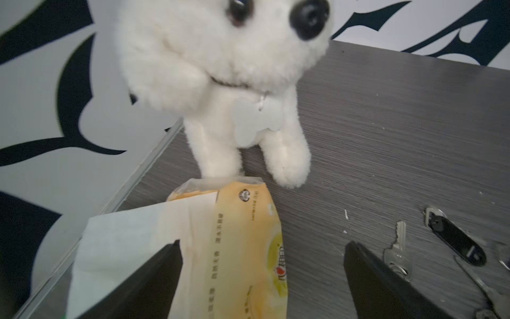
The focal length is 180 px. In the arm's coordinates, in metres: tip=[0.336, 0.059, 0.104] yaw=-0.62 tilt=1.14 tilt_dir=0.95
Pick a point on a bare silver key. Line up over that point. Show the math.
Bare silver key: pixel (395, 257)
Going straight down, the gripper lands at: (259, 271)
Gap right in the image: about 0.129 m
Gap up in the image: about 0.014 m
Image right, in the arm's axes = (cos(yaw), sin(yaw)) = (cos(-0.62), sin(-0.62)) = (0.814, -0.581)
Image up, in the arm's axes = (-sin(yaw), cos(yaw)) = (0.581, 0.814)
Move = gap right * image right + gap up * image up = 0.129 * (0.814, -0.581) + 0.014 * (0.581, 0.814) = (0.113, -0.064) m
Goal = tip + move = (0.336, 0.059) + (0.113, -0.064) = (0.449, -0.005) m
Distance to move = sqrt(0.113^2 + (-0.064)^2) = 0.130 m
Lined up before the move (within 0.02 m)? 0.130 >= 0.02, so no
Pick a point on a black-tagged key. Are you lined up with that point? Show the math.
Black-tagged key: pixel (464, 246)
Going straight down, the gripper lands at: (259, 271)
Gap right in the image: about 0.200 m
Gap up in the image: about 0.021 m
Image right, in the arm's axes = (cos(yaw), sin(yaw)) = (cos(-0.62), sin(-0.62)) = (0.814, -0.581)
Image up, in the arm's axes = (-sin(yaw), cos(yaw)) = (0.581, 0.814)
Move = gap right * image right + gap up * image up = 0.200 * (0.814, -0.581) + 0.021 * (0.581, 0.814) = (0.175, -0.099) m
Goal = tip + move = (0.336, 0.059) + (0.175, -0.099) = (0.511, -0.040) m
Distance to move = sqrt(0.175^2 + (-0.099)^2) = 0.201 m
Lined up (within 0.02 m)? 0.201 >= 0.02, so no
